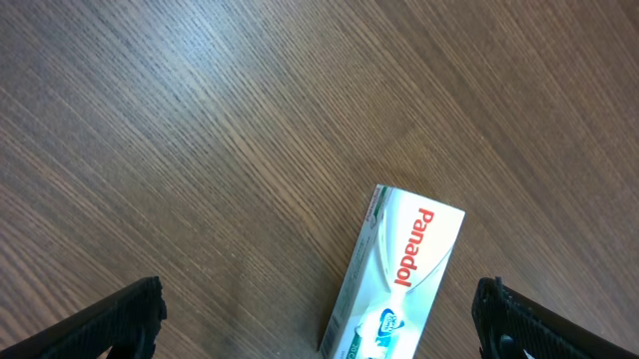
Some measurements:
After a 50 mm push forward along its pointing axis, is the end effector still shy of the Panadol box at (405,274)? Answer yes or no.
yes
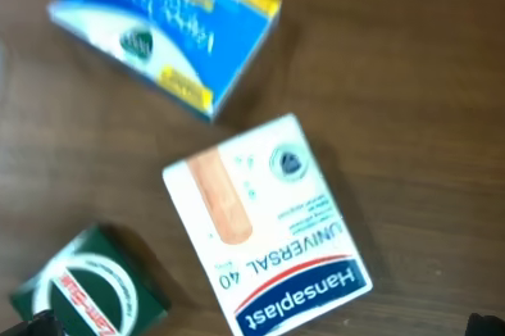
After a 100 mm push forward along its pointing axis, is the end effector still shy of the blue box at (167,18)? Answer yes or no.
yes
